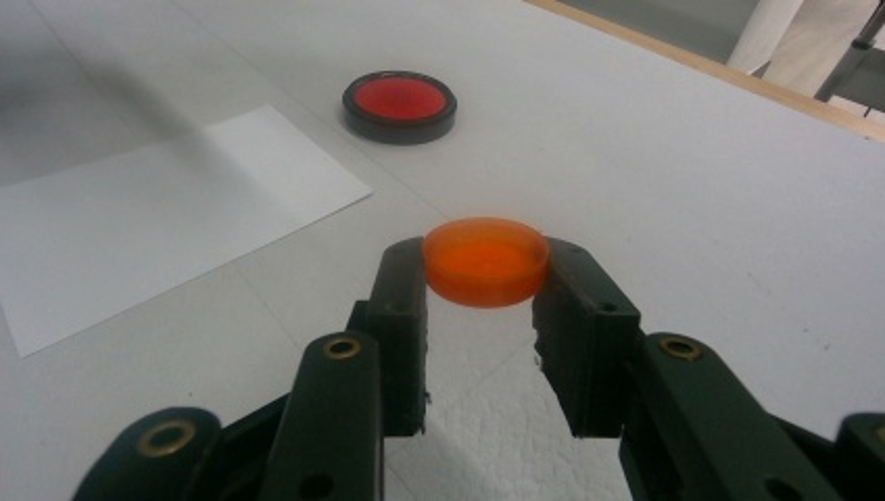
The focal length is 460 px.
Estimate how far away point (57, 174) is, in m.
0.22
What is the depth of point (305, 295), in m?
0.18
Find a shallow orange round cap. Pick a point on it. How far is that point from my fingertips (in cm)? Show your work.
Where the fingertips would meet: pixel (477, 276), depth ~ 11.2 cm
Shallow orange round cap: pixel (487, 253), depth ~ 8.9 cm
Ahead = object depth - fingertip depth = 8.9 - 11.2 = -2.3 cm
Right of the fingertips ~ 0.0 cm
Down from the fingertips ~ -0.6 cm
Total distance = sqrt(ahead**2 + right**2 + down**2) = sqrt((-2.3)**2 + 0.0**2 + (-0.6)**2) = 2.4 cm
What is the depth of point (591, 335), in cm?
6.8
